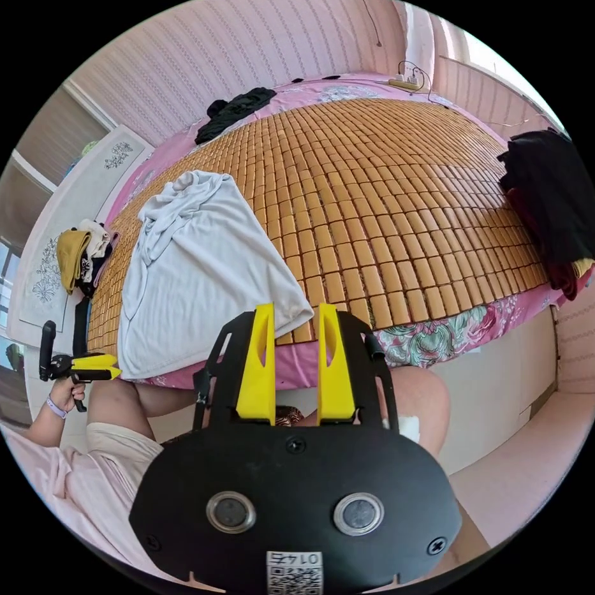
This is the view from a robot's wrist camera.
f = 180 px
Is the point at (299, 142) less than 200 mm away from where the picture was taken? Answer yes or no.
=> No.
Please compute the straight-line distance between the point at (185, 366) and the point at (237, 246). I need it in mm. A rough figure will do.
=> ~208 mm.
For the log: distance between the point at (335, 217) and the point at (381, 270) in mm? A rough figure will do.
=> ~109 mm.
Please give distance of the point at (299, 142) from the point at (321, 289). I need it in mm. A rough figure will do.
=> ~404 mm.
